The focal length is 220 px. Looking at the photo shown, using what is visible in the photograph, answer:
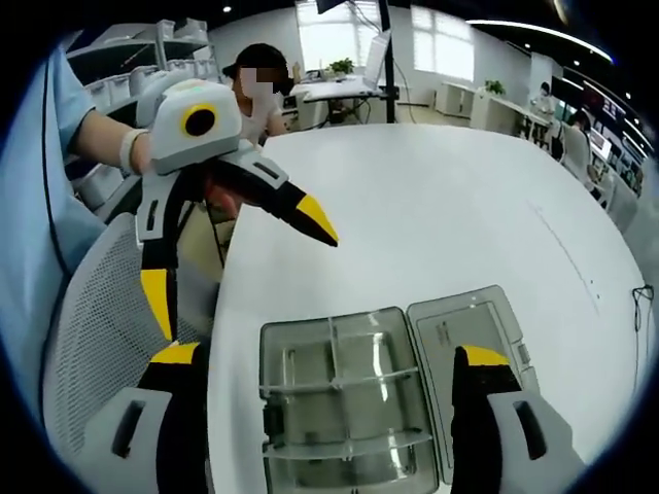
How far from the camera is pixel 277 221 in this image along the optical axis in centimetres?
32.0

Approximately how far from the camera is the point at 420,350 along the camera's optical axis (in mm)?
151

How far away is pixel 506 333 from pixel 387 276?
0.146 metres

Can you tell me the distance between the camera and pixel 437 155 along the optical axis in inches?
16.98

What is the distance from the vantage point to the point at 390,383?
0.525ft

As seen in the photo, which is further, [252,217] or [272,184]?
[252,217]

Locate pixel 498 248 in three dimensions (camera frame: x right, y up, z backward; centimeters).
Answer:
(23.9, 0.5, -24.1)

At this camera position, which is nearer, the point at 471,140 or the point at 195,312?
the point at 195,312

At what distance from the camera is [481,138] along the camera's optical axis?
53.8 centimetres

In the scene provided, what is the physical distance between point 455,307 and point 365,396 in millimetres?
114

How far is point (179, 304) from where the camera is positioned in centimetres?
20.2

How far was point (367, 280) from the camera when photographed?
0.236m

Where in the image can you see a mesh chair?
(99, 310)

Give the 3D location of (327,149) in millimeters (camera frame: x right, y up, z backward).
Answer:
(-6, 246, -484)

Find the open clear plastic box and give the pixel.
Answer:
(279, 412)

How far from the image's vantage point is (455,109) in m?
3.126

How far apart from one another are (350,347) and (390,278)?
89mm

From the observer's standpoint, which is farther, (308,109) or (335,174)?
(308,109)

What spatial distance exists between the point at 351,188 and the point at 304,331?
261mm
